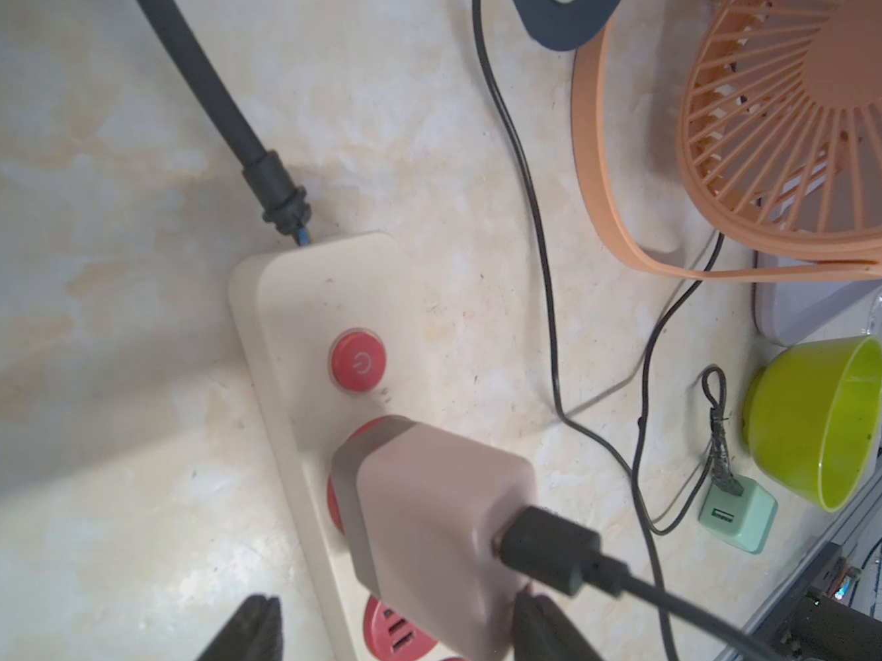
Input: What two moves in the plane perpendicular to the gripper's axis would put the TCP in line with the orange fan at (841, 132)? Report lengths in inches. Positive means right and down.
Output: [6.3, -3.3]
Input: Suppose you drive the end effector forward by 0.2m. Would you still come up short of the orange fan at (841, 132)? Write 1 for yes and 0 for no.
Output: 0
